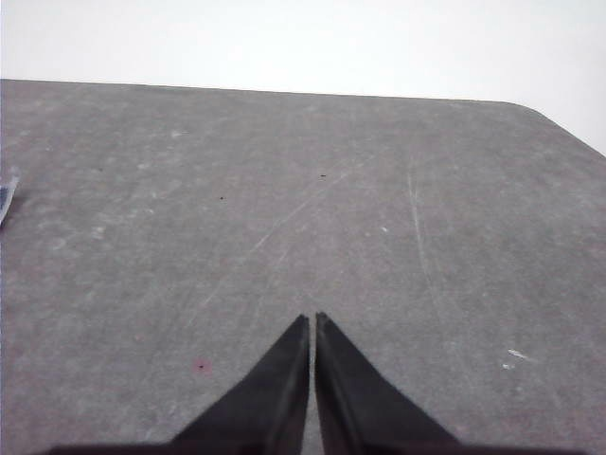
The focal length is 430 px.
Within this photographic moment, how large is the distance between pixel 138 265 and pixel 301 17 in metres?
0.484

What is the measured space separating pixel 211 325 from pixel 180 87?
1.668 feet

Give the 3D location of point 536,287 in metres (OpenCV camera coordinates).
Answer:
(0.171, 0.047, 0.328)

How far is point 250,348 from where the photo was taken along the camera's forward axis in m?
0.259

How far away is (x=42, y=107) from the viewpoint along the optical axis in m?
0.560

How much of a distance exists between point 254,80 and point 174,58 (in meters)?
0.123

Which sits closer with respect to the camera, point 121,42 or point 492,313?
point 492,313

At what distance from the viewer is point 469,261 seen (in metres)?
0.350

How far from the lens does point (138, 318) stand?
273 mm

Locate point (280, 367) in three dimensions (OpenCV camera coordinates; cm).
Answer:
(-0.6, 3.0, 9.1)

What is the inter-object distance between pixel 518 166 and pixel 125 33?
57.5cm

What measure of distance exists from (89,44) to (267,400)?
71.1 centimetres

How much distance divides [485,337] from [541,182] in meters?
0.278

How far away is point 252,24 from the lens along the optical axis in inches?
25.21

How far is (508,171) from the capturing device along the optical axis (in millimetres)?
503

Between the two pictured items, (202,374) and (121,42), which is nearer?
(202,374)

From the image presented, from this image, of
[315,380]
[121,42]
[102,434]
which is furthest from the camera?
[121,42]

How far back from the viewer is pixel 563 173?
1.664 feet

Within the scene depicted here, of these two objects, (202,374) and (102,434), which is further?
(202,374)

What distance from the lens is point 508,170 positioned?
505 mm

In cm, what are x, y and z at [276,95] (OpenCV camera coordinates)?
(-5.4, -20.8, 68.1)

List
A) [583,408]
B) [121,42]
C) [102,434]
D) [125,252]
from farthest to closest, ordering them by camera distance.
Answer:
[121,42], [125,252], [583,408], [102,434]

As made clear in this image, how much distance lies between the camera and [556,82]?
0.724m
